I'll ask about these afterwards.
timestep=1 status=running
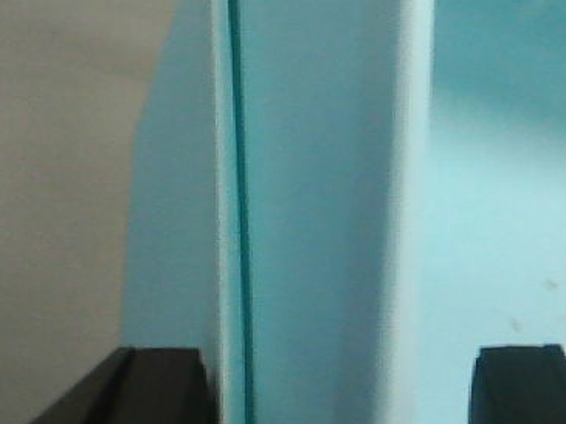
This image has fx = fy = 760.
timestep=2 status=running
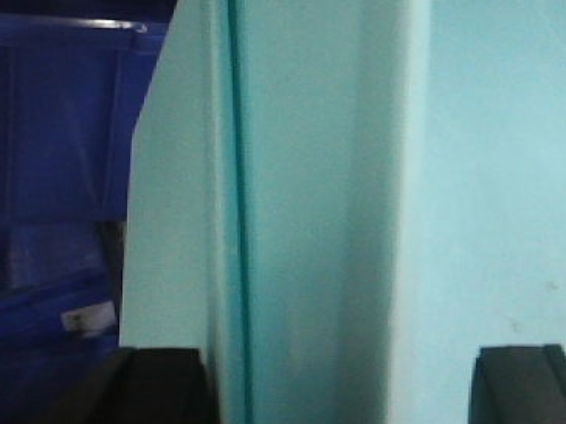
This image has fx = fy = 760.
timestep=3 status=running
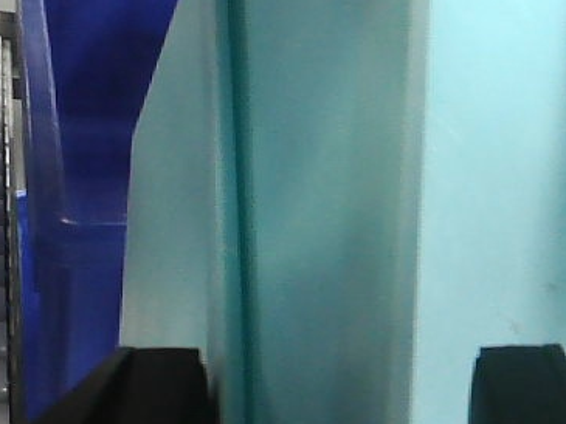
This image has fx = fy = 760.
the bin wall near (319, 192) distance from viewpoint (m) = 0.108
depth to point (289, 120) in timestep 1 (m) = 0.116
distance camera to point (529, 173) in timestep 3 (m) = 0.215
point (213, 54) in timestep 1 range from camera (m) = 0.148
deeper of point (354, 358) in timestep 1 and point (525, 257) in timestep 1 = point (525, 257) in timestep 1
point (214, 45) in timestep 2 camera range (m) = 0.150
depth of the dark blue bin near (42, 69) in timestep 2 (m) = 0.494
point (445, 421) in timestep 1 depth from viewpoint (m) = 0.203
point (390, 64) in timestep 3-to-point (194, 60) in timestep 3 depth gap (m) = 0.067
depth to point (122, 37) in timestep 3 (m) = 0.798
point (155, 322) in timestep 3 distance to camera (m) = 0.191
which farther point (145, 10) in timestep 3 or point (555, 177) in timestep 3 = point (145, 10) in timestep 3
